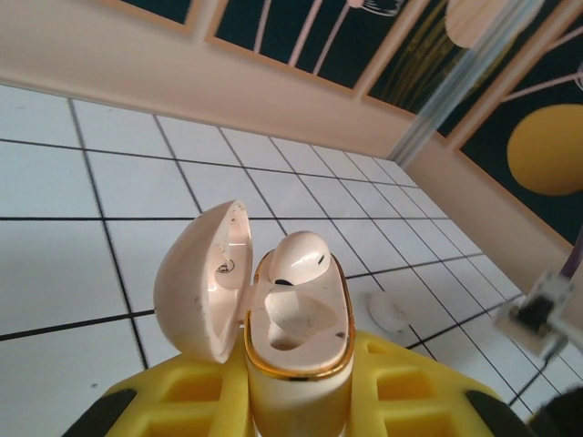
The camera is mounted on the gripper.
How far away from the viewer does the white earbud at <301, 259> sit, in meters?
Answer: 0.088 meters
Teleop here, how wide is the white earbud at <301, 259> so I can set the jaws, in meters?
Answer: 0.015 meters
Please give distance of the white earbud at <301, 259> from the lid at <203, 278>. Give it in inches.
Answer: 1.2 inches
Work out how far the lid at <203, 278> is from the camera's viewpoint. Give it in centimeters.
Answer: 6.3 centimeters
